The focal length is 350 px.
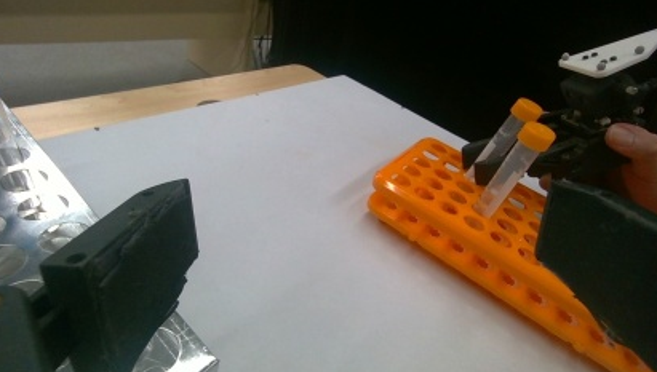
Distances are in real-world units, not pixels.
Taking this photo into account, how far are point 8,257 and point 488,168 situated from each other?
1.037 ft

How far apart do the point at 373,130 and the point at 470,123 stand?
0.741 metres

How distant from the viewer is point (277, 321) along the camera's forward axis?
0.223 m

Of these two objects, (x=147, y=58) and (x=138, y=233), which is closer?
(x=138, y=233)

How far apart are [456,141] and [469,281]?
26.3 centimetres

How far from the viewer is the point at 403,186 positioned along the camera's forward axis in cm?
30.5

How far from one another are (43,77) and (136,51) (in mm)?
584

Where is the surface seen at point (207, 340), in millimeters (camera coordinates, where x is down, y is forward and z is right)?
(91, 202, -71)

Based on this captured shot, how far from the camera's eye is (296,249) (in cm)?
27.3

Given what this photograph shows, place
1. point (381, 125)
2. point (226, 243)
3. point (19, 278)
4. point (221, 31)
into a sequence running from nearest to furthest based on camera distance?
point (19, 278) < point (226, 243) < point (381, 125) < point (221, 31)

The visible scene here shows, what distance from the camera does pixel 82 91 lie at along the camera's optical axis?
162.6cm

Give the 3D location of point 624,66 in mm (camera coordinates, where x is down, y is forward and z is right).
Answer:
(-89, 256, 220)

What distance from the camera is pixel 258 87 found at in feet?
1.766

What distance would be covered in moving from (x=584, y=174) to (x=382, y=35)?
3.571 feet

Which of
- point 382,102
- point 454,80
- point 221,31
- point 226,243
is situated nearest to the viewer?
point 226,243

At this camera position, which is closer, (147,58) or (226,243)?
(226,243)

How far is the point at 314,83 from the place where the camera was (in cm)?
54.5

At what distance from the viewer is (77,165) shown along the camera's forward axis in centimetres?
28.7

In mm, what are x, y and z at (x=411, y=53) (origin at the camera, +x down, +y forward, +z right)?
(-451, 1176, 283)

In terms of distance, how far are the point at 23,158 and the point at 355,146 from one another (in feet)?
1.023

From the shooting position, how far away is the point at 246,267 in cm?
24.9

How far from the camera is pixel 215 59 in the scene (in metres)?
1.972
